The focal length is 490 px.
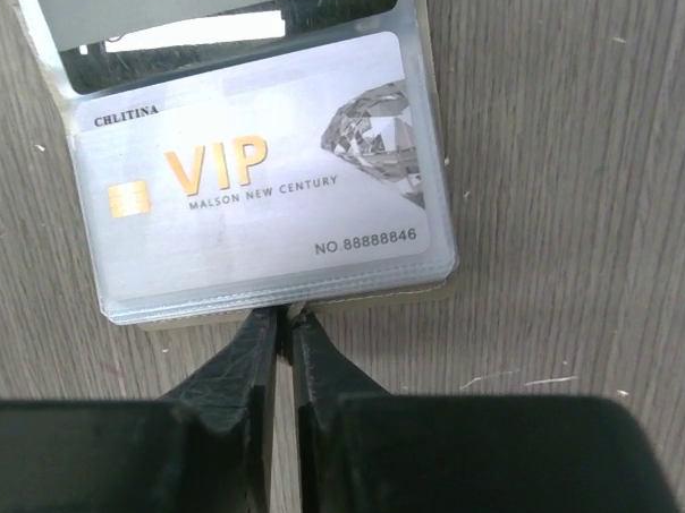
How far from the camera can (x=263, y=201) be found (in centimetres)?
12.4

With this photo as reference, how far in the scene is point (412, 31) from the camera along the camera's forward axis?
0.118 metres

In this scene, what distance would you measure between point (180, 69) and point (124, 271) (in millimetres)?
55

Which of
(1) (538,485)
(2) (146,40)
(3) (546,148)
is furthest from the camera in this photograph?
(3) (546,148)

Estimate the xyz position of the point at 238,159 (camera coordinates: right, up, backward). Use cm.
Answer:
(-2.6, 2.5, -12.2)

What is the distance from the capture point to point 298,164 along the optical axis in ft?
0.400

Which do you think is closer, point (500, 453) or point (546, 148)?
point (500, 453)

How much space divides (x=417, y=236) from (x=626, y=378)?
0.335 ft

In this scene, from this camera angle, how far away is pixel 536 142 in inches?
5.60

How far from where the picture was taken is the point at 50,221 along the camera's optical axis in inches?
5.77

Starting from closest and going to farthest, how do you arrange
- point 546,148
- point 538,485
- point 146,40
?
point 538,485
point 146,40
point 546,148

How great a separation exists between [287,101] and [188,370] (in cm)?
10.1

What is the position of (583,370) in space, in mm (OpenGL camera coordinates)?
(80, -38, -172)

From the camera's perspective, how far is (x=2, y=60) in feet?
0.421

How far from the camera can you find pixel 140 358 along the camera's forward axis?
16.7 centimetres

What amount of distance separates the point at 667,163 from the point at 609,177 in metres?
0.015

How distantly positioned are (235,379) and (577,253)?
0.115 metres

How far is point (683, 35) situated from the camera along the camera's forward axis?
13.3cm

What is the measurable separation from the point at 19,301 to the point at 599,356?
0.196m

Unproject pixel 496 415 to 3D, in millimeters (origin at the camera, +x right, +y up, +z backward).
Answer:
(11, -11, -35)

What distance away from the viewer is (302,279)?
0.415 feet

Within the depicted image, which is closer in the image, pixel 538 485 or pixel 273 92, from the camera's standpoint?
pixel 538 485

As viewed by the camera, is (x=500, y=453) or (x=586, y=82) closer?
(x=500, y=453)
